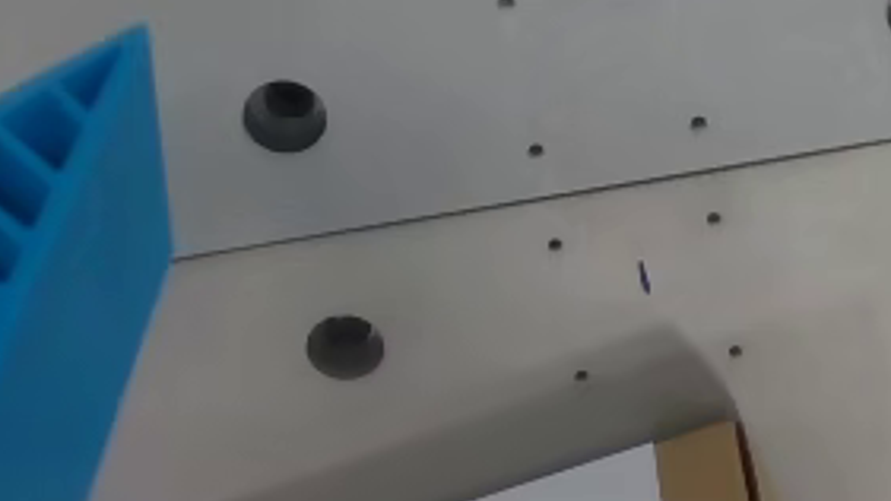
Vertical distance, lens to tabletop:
370 millimeters
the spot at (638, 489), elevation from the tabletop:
19 millimeters
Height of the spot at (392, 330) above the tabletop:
0 millimeters
